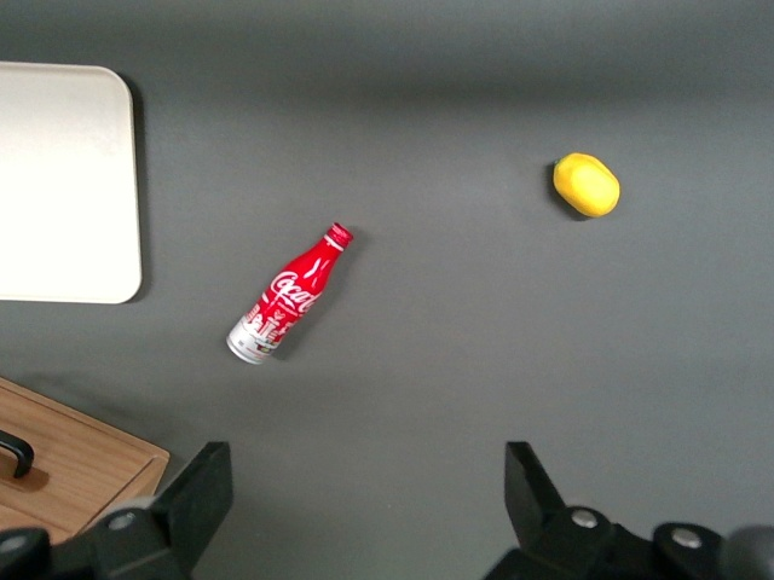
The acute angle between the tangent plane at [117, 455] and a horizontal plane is 88 deg.
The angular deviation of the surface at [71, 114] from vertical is 90 deg.
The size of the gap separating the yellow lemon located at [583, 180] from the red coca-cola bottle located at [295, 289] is 24 cm.
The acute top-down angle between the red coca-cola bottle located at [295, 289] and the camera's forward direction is 43 deg.
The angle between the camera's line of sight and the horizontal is 80 deg.
